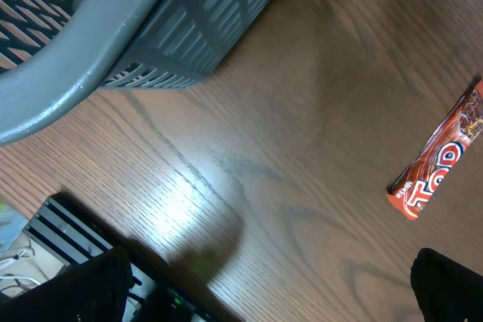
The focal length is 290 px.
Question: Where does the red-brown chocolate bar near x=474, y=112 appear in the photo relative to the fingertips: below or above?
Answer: Above.

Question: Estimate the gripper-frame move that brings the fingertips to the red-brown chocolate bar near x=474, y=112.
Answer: 246 millimetres to the right / 27 millimetres down / 268 millimetres forward.

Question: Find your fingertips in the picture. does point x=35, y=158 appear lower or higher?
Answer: Higher.

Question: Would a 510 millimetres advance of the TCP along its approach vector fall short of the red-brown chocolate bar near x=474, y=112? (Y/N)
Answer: N.

